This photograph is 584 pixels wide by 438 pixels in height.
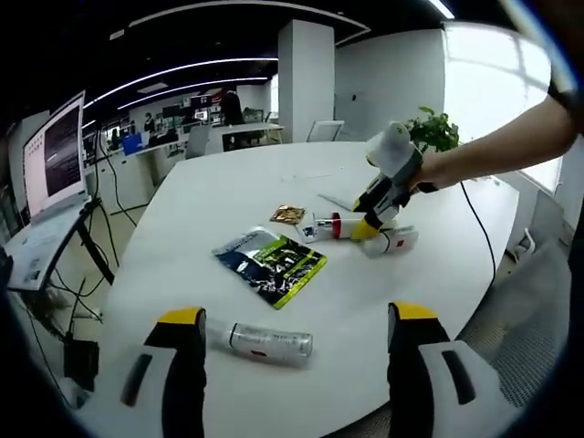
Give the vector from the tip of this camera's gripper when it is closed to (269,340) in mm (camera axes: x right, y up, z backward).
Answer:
(-24, -71, -38)

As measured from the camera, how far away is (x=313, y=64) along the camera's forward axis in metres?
2.231

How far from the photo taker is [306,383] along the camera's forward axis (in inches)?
5.63

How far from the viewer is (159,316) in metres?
0.193

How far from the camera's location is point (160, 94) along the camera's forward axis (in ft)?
12.595

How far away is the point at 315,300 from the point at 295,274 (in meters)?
0.054

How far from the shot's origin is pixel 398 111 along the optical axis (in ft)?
7.503

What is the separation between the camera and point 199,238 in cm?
34.7

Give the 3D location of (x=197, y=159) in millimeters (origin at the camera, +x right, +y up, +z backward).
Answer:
(-543, 324, -923)

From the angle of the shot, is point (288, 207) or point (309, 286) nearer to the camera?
point (309, 286)

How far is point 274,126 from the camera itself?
2.513 m

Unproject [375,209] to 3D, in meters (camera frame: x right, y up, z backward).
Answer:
(0.127, 0.014, -0.292)

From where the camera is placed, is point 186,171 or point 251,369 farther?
point 186,171

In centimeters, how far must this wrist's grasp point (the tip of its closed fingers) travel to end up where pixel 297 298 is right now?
13.0

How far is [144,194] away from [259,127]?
1.845m

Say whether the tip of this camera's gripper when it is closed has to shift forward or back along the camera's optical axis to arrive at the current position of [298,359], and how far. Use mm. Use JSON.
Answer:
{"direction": "forward", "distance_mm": 44}

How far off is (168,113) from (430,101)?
19.238ft

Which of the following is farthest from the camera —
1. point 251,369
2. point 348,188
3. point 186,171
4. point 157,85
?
point 157,85

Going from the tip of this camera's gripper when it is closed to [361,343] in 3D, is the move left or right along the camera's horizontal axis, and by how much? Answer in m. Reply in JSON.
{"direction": "right", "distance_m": 0.078}

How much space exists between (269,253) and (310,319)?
13.4cm

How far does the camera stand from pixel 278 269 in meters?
0.282

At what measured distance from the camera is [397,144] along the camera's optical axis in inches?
8.67

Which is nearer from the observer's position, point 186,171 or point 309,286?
point 309,286

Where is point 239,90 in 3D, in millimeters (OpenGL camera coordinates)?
(-1861, 4159, -5090)

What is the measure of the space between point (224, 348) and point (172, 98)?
6646mm

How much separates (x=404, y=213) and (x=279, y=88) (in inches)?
124.61

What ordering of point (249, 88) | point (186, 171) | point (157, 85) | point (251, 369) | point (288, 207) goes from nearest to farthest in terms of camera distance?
point (251, 369) → point (288, 207) → point (186, 171) → point (157, 85) → point (249, 88)
